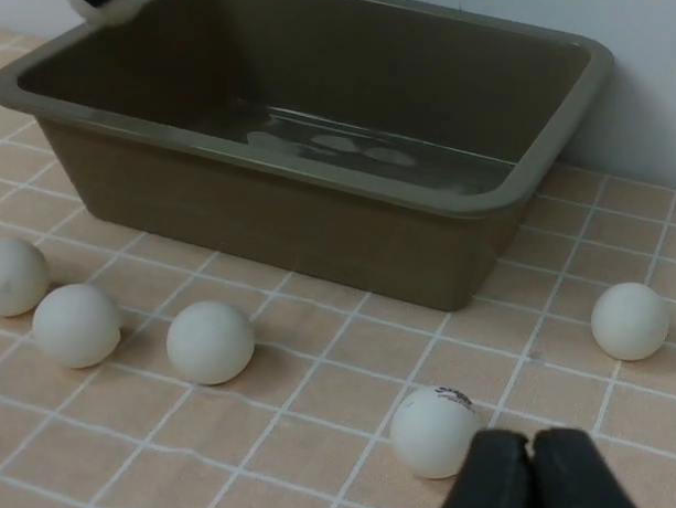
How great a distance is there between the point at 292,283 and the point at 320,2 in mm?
218

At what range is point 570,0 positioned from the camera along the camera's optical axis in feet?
2.03

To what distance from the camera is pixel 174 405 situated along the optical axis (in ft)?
1.62

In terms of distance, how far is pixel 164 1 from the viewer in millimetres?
675

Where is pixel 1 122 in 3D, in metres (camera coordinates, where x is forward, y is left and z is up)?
(0.733, 0.227, 0.091)

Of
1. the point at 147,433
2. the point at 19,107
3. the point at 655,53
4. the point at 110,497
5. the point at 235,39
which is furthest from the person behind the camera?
the point at 235,39

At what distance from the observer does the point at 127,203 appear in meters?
0.60

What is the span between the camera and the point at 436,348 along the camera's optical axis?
1.710 feet

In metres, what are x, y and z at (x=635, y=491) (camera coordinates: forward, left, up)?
(0.436, -0.132, -0.107)

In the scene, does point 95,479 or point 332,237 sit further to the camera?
point 332,237

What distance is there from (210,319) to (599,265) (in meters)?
0.23

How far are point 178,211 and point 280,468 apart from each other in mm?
185

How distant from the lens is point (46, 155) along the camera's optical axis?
2.283ft

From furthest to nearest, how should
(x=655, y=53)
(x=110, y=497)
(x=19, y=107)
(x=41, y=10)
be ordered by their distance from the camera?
(x=41, y=10) → (x=655, y=53) → (x=19, y=107) → (x=110, y=497)

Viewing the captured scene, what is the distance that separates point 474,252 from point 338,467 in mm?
129

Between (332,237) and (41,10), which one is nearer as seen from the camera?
(332,237)

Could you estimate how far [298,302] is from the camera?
0.56 m

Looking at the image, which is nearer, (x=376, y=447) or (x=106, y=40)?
(x=376, y=447)

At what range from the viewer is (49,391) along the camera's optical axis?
1.665 feet

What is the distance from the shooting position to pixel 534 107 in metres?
0.65

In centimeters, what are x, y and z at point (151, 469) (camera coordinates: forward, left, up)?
(46.3, 8.1, -9.5)

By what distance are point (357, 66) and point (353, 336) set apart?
238 millimetres

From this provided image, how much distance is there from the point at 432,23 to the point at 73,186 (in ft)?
0.82
